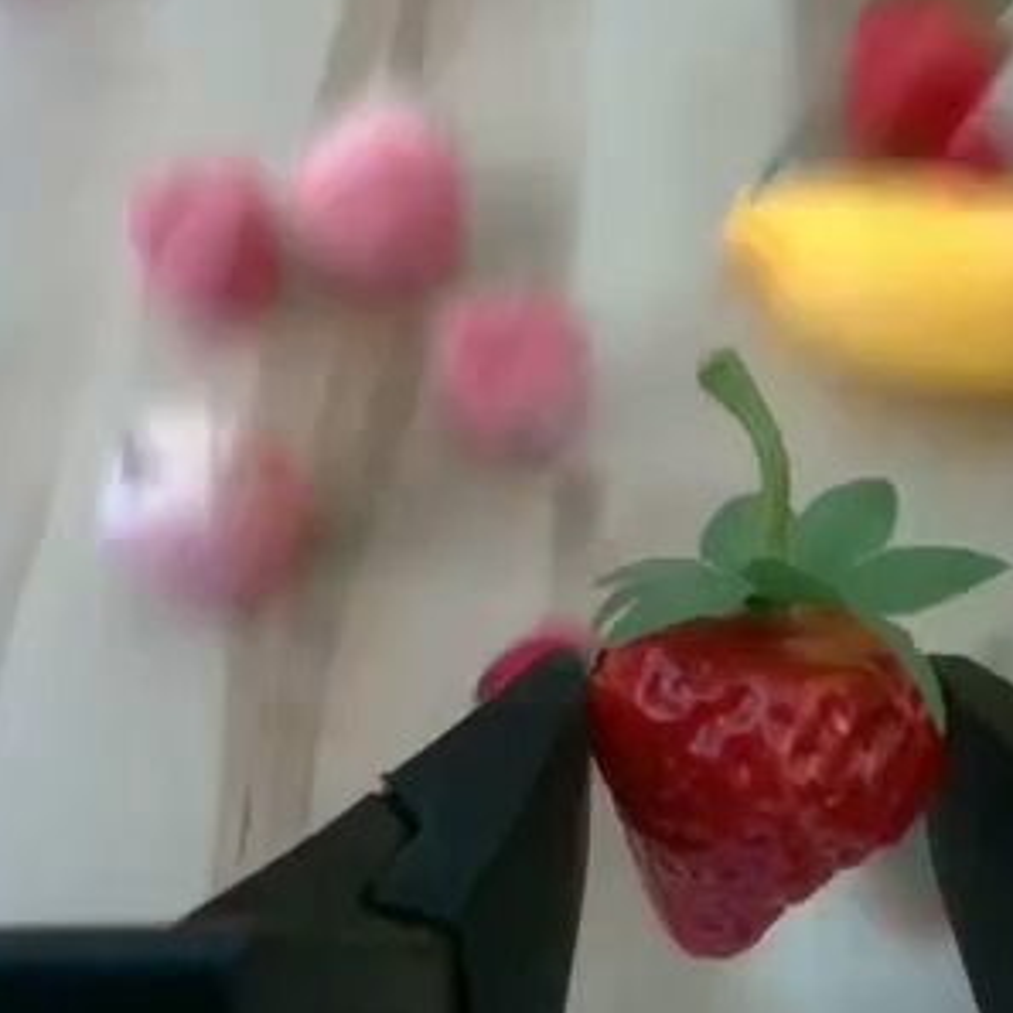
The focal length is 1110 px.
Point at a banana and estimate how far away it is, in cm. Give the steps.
Pixel: (970, 288)
Edge pixels: (987, 394), (989, 186)
Apparent span = sqrt((989 - 987)^2 + (394 - 186)^2) = 208 px
Physical span ≈ 3.7 cm
Distance from the camera = focal length * physical span / apparent span = 1110 * 3.7 / 208 = 19.7 cm
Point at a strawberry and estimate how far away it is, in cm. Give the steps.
Pixel: (932, 49)
Edge pixels: (853, 32), (1005, 67)
Apparent span = sqrt((1005 - 853)^2 + (67 - 32)^2) = 156 px
Physical span ≈ 3.2 cm
Distance from the camera = focal length * physical span / apparent span = 1110 * 3.2 / 156 = 22.8 cm
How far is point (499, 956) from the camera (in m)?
0.067
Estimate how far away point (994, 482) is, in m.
0.208
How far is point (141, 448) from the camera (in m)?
0.174
